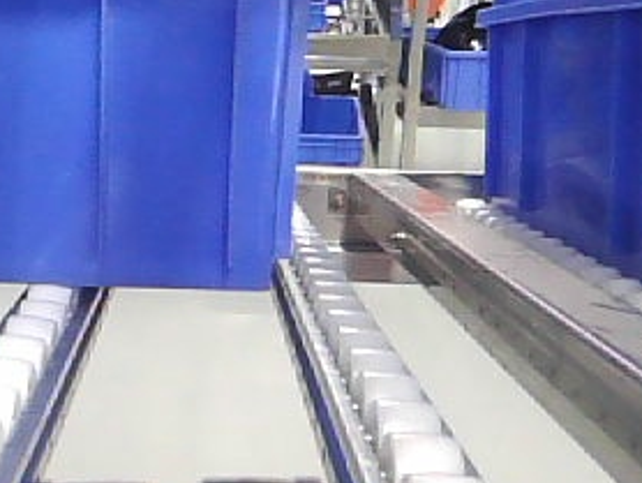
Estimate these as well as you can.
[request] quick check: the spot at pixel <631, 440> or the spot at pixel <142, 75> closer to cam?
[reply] spot at pixel <631, 440>
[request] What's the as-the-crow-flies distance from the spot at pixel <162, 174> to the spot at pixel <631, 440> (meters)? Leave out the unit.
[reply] 0.263
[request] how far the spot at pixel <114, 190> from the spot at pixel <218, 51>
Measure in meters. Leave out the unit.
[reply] 0.089
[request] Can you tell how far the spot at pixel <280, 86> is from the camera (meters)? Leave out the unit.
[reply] 0.586
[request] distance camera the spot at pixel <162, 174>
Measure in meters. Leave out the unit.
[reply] 0.586
